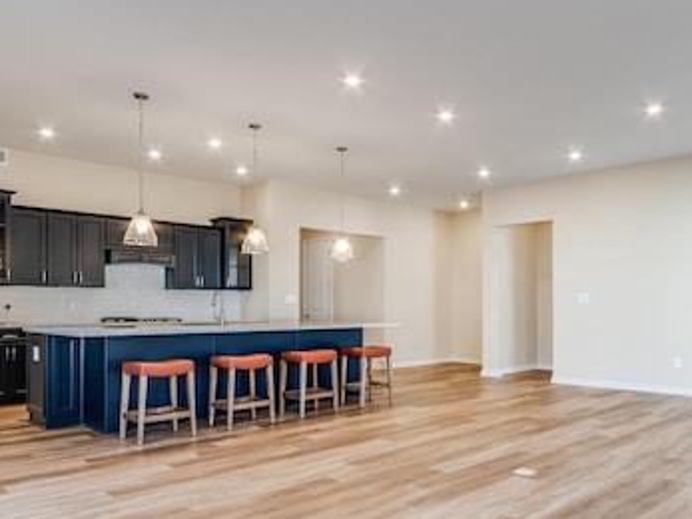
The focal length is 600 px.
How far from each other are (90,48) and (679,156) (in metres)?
6.20

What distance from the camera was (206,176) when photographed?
8611 mm

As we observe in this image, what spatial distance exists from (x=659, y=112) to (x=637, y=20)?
6.46 feet

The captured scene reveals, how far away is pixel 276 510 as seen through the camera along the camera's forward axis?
10.4 ft

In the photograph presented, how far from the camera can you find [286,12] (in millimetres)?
3877

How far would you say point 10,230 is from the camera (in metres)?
7.08

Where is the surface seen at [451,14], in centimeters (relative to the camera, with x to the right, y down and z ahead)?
(67, -149, 380)

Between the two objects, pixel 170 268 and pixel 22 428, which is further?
pixel 170 268

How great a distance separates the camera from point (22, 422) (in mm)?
5803

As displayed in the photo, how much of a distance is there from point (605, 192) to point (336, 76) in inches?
178

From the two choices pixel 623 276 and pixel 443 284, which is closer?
pixel 623 276

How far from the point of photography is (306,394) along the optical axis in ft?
20.3

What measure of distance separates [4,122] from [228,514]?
496 centimetres

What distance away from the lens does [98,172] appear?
26.5 feet

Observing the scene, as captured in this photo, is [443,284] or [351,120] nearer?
[351,120]

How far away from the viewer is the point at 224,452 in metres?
4.49

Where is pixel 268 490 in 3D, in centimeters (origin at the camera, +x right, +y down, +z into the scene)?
(-45, 137, 353)

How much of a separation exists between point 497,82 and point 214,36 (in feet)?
7.13

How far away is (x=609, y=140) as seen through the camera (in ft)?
20.8

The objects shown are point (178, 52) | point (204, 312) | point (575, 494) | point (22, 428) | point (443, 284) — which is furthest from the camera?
point (443, 284)

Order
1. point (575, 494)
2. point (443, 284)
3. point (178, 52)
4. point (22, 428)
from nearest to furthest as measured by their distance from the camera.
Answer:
point (575, 494) < point (178, 52) < point (22, 428) < point (443, 284)

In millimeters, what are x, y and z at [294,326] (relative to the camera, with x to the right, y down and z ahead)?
(-519, 720, 6387)

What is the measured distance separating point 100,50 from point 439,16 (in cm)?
239
